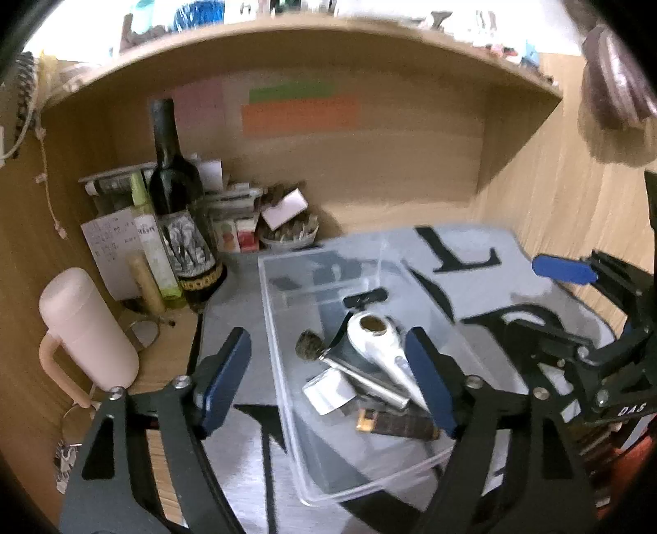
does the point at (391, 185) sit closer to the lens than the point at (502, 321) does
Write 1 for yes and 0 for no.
0

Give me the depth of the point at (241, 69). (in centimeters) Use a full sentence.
Relative to the camera, the point at (241, 69) sits at a depth of 30.6 centimeters.

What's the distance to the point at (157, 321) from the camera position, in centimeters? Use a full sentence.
The estimated depth of the point at (157, 321) from the camera is 31.8 centimeters.

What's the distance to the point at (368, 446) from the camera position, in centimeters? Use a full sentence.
The distance from the camera to the point at (368, 446) is 18.3 centimeters.

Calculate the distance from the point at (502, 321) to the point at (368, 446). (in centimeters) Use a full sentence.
The direct distance between the point at (502, 321) and the point at (368, 446) works out to 25.5 centimeters.

